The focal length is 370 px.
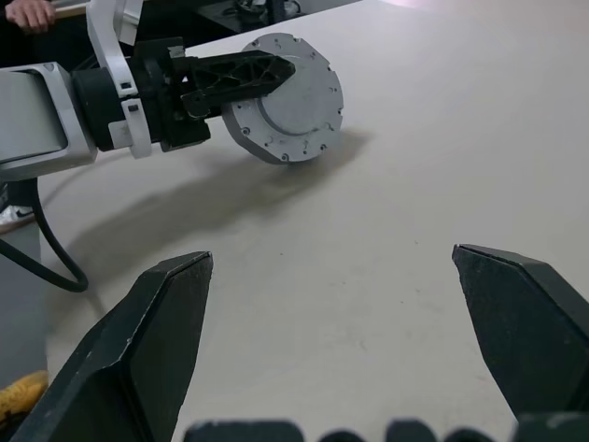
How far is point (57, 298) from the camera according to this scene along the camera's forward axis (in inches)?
8.85

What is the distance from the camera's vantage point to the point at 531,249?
21.3 cm

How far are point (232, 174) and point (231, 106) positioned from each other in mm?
74

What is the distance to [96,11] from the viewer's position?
0.668ft

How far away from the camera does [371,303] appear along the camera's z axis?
0.196m

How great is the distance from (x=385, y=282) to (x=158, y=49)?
0.190 metres

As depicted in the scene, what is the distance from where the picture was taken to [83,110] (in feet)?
0.673

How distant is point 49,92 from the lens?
0.621 ft

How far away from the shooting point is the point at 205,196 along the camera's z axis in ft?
0.926

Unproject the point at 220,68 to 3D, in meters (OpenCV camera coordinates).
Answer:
(-0.045, -0.093, 0.225)

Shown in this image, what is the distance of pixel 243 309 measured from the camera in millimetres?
199

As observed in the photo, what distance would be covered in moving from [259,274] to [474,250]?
14.3cm

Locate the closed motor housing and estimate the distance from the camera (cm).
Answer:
(287, 97), 25.9 cm

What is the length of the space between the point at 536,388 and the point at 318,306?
5.14 inches

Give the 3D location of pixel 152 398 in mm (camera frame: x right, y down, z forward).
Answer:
(-25, 31, 64)

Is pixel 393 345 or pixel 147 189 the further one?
pixel 147 189

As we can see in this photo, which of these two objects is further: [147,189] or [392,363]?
[147,189]

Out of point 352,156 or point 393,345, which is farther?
point 352,156
